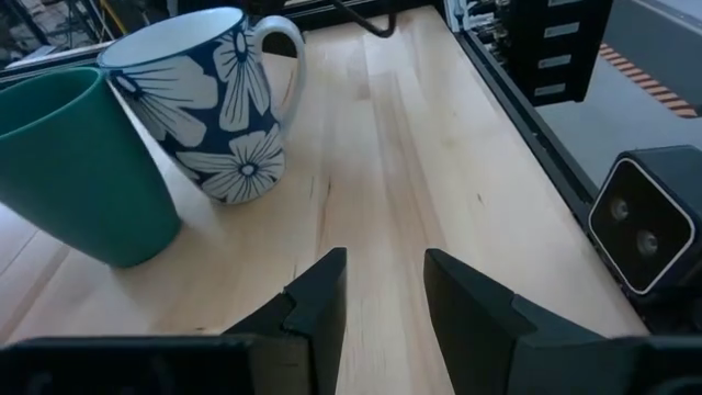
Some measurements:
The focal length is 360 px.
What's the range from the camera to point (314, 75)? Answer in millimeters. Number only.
378
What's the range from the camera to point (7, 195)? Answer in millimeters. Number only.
164
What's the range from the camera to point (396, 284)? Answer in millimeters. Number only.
181
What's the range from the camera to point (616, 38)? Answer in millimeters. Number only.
2237
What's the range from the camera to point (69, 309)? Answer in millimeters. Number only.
207
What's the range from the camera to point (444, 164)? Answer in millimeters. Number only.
239
